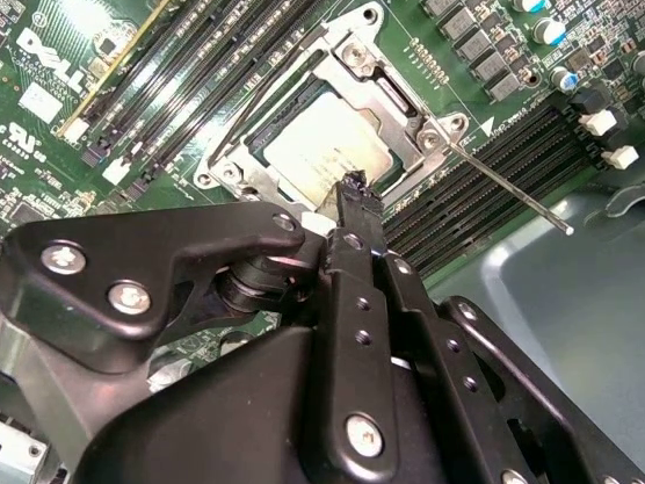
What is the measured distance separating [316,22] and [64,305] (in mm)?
138

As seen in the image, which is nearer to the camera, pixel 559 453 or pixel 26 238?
pixel 26 238

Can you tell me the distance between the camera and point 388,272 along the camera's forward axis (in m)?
0.122

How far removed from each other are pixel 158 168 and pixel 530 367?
0.513ft

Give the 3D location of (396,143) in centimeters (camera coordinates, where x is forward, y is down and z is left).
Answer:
(18.5, -4.0, -3.0)

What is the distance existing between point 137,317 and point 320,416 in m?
0.031

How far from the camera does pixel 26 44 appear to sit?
0.167 m

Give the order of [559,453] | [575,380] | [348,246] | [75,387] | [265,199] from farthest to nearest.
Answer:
[265,199] > [575,380] > [348,246] > [559,453] > [75,387]

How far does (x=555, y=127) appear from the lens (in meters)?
0.187

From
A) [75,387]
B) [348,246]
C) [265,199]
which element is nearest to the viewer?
[75,387]

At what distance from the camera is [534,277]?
202 millimetres

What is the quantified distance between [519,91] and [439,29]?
1.65 inches

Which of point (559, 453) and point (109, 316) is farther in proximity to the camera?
point (559, 453)

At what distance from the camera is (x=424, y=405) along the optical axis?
8.6cm

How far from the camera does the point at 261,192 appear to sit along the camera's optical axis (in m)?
0.196

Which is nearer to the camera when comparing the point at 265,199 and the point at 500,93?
the point at 500,93

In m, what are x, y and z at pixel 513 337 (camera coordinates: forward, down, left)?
(0.187, 0.039, -0.077)

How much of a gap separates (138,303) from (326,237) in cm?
6.5

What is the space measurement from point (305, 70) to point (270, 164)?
0.130ft

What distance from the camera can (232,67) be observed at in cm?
17.2

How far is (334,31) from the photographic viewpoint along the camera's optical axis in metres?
0.166

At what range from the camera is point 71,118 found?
14.8 centimetres

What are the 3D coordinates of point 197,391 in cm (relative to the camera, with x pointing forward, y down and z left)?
(6.6, 2.2, 1.8)
